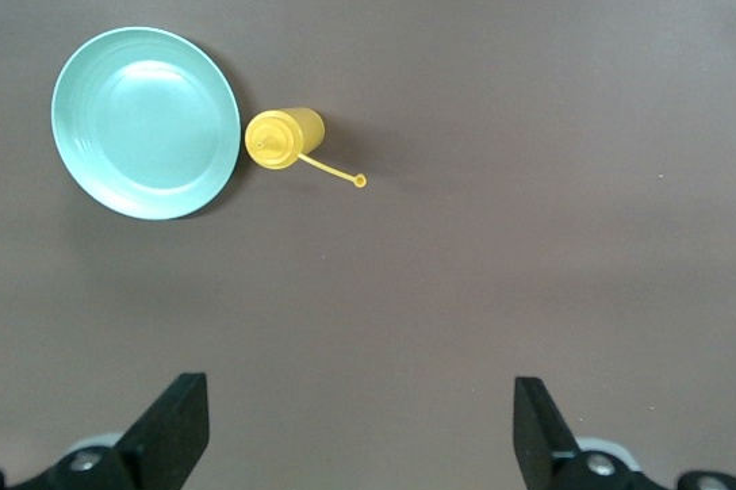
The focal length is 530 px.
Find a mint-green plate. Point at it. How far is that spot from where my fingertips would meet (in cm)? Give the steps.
Where the fingertips would meet: at (365, 387), depth ≈ 16.4 cm
Mint-green plate: at (145, 117), depth ≈ 55.7 cm
Ahead = object depth − fingertip depth = 55.7 − 16.4 = 39.3 cm
Right of the fingertips ≈ -26.1 cm
Down from the fingertips ≈ -14.5 cm
Total distance = √(ahead² + right² + down²) = √(39.3² + (-26.1)² + (-14.5)²) = 49.4 cm
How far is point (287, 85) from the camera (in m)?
0.55
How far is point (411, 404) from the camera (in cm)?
62.4
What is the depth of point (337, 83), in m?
0.55
